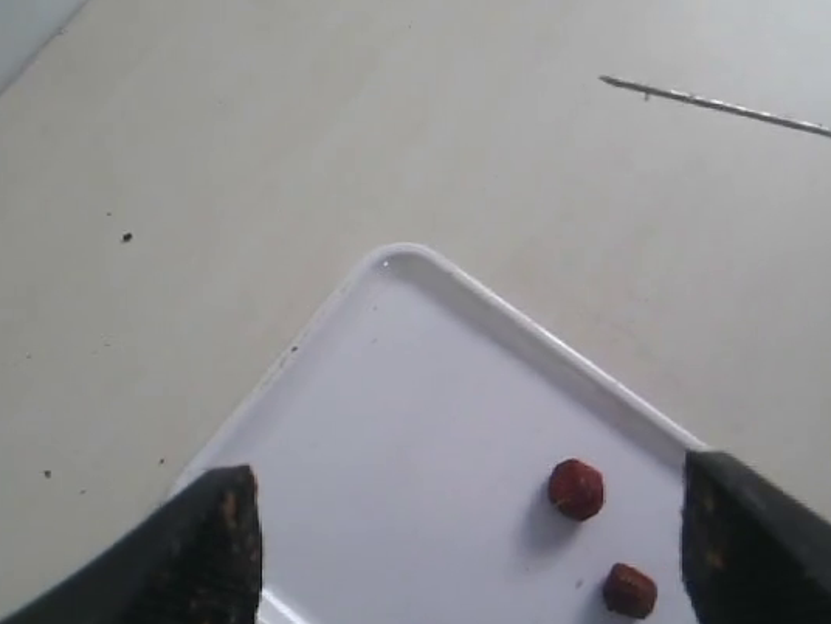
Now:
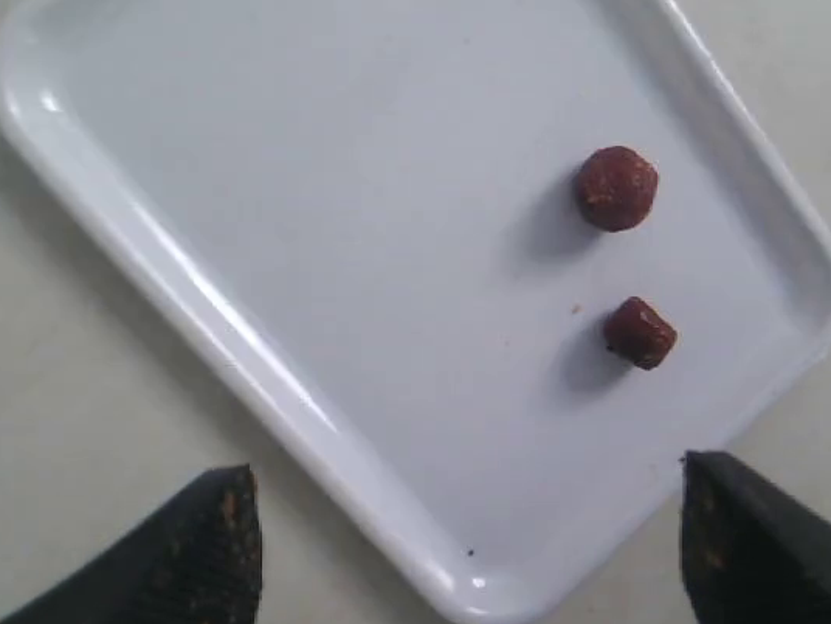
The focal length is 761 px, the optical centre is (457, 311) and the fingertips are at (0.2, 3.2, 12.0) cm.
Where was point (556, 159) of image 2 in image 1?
[532, 477]
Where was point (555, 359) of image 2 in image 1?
out of view
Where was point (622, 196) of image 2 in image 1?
[578, 495]
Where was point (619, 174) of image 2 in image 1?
[572, 480]
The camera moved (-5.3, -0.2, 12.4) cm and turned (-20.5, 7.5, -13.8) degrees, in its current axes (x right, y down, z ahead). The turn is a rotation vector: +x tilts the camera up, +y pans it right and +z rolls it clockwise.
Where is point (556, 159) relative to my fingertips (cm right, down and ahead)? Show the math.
In image 1: (532, 477)
Lens distortion: small
Corrected for the turn = (532, 477) rotated by (20.5, -7.5, 13.8) degrees = (423, 204)
Shift in x = 423 - 556 = -133 px
Pixels from centre = 423 - 457 = -34 px
Depth = (focal length * move right - pixels from centre * move ahead) / shift = (761 * (-5.3) - (-34) * 12.4) / (-133) = (-4033.3 - (-421.6)) / (-133) = -3611.7 / (-133) = 27.2 cm
Right of the camera = (x - centre x) * depth / focal length = (556 - 457) * 27.2 / 761 = 3.5 cm
Down from the camera = (y - centre y) * depth / focal length = (159 - 311) * 27.2 / 761 = -5.4 cm
Offset = (right, down, depth) - fingertips = (3.5, -5.4, 27.2) - (0.2, 3.2, 12.0) = (3.3, -8.6, 15.2) cm
Between the fingers? no
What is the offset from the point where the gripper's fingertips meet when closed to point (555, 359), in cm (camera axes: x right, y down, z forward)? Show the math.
In image 1: out of view, so can't triangulate
Depth by eye ≈ 27.5 cm
Right of the camera = (x - centre x) * depth / focal length = (555 - 457) * 27.5 / 761 = 3.5 cm
Down from the camera = (y - centre y) * depth / focal length = (359 - 311) * 27.5 / 761 = 1.7 cm
Offset = (right, down, depth) - fingertips = (3.5, 1.7, 27.5) - (0.2, 3.2, 12.0) = (3.3, -1.5, 15.5) cm
Between the fingers? no
